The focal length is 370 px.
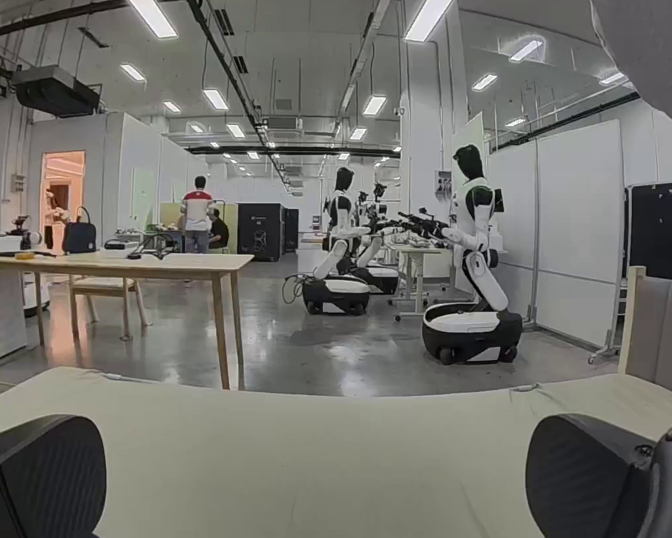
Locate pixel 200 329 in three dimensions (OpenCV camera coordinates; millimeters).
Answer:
(-1224, 564, 3242)

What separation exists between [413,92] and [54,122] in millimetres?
6858

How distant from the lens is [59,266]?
5.273 feet

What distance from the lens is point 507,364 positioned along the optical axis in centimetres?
241.9

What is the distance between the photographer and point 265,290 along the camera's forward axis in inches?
205.57

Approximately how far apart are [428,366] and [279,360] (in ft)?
3.437

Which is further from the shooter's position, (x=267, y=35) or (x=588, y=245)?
(x=267, y=35)

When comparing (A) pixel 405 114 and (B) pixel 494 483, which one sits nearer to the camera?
(B) pixel 494 483

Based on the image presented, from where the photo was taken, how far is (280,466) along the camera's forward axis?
704 millimetres

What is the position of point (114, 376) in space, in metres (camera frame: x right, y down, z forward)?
(-0.699, 0.357, 1.026)

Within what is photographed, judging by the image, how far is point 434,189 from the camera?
18.766 ft

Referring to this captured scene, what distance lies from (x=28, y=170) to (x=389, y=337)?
7465mm

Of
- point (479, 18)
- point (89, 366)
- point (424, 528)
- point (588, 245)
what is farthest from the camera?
point (479, 18)

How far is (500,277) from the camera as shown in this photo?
12.164ft

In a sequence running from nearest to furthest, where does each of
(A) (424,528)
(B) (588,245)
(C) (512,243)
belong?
(A) (424,528) < (B) (588,245) < (C) (512,243)

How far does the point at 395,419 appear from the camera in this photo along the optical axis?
0.926 meters

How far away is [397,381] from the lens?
224.5 cm

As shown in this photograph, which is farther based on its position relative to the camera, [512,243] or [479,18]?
[479,18]

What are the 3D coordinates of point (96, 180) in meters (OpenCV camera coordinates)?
(-4.409, -1.560, 5.807)

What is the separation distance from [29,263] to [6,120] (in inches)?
242.57

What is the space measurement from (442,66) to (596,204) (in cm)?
425.8

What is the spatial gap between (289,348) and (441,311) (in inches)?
47.04

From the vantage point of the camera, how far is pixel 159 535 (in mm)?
457
